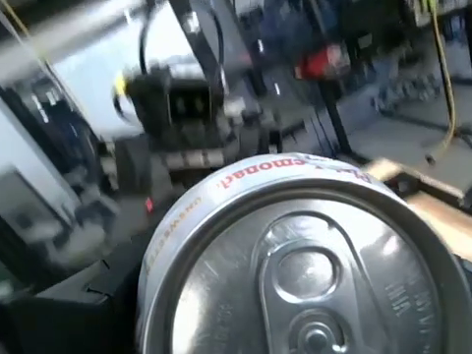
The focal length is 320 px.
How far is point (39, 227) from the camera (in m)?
2.928
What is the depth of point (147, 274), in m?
0.066
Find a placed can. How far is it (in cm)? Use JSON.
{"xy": [297, 265], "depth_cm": 6.6}
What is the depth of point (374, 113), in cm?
343.3
